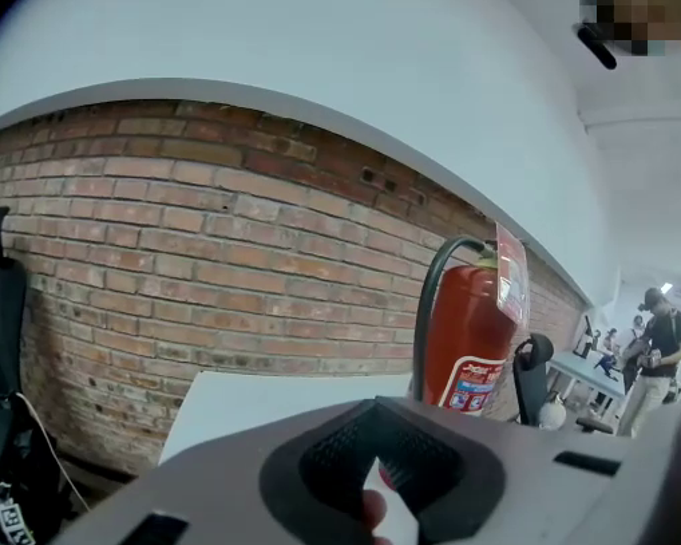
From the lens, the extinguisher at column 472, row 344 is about 8 inches away.
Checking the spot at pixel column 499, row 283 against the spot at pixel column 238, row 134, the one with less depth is the spot at pixel column 499, row 283.
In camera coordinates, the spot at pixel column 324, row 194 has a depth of 21 inches.
